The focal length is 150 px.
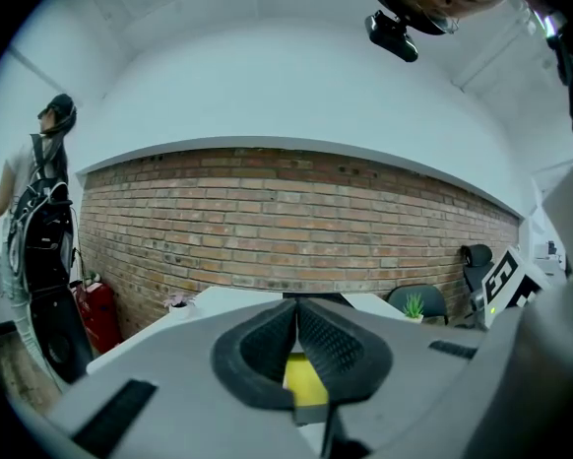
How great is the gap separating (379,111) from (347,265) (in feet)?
2.642

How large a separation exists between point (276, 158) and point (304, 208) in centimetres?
29.1

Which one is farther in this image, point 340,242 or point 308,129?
point 340,242

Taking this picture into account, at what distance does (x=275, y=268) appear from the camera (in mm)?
666

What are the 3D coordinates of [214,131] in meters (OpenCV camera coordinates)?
(-0.328, -0.434, 0.560)

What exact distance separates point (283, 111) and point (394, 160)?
0.578 metres

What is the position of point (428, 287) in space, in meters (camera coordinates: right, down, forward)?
(0.794, 0.331, 0.601)

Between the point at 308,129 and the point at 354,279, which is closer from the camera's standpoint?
the point at 308,129

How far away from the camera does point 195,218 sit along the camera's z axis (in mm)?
686

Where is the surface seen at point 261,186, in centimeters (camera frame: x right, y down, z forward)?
(-12.0, -20.4, 68.9)

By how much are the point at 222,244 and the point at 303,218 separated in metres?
0.404

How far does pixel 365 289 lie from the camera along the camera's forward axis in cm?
65.3

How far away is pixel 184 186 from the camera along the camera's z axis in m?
0.697

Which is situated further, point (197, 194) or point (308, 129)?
point (197, 194)

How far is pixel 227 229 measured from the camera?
68.0 cm

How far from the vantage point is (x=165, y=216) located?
27.18 inches

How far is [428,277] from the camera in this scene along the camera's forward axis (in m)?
0.650

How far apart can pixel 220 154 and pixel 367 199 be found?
0.798 meters

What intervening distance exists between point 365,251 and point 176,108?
4.115 feet

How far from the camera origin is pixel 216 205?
688 millimetres

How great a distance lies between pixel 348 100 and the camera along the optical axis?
1.833 ft
